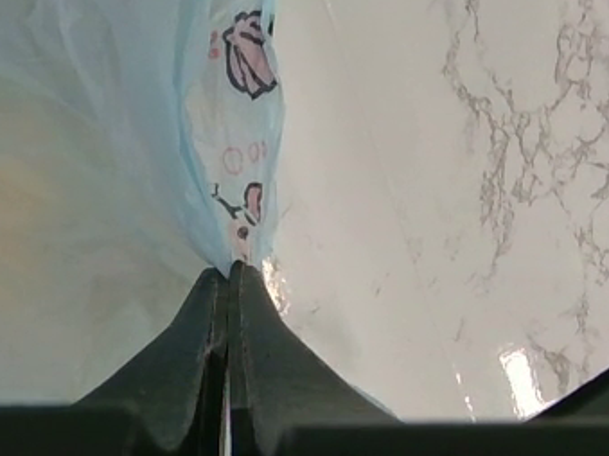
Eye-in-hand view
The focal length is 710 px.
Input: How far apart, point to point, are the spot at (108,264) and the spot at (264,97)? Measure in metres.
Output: Approximately 0.111 metres.
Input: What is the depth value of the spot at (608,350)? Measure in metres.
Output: Approximately 0.474 metres.
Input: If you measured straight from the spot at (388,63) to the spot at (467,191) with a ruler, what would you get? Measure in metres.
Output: Approximately 0.088 metres.
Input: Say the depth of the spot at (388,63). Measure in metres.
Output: Approximately 0.375 metres.
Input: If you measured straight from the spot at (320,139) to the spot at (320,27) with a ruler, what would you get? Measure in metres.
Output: Approximately 0.057 metres.
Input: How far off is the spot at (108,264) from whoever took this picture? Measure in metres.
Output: Approximately 0.332 metres.
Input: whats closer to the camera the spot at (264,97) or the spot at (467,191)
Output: The spot at (264,97).
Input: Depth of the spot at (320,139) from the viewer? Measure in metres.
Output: Approximately 0.365 metres.
